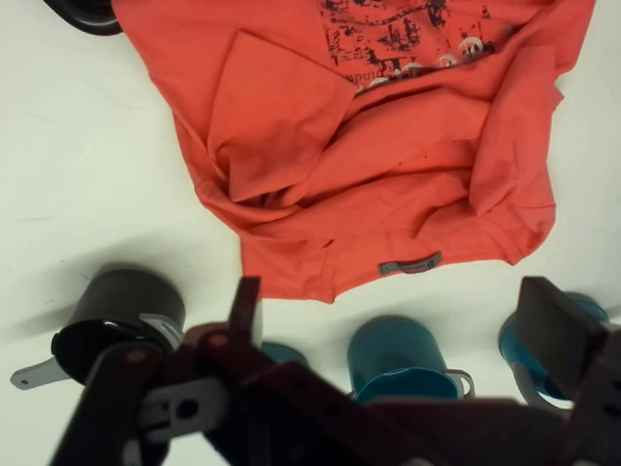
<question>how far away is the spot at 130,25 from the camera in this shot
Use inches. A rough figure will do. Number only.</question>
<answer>14</answer>
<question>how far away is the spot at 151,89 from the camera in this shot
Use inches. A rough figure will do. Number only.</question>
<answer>16</answer>
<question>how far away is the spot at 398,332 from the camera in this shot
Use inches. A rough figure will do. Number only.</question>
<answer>21</answer>
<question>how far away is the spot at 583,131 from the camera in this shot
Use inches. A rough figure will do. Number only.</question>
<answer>18</answer>
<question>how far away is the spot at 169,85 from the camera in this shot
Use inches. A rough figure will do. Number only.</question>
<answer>15</answer>
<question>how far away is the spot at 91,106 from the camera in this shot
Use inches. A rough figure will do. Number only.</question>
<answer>16</answer>
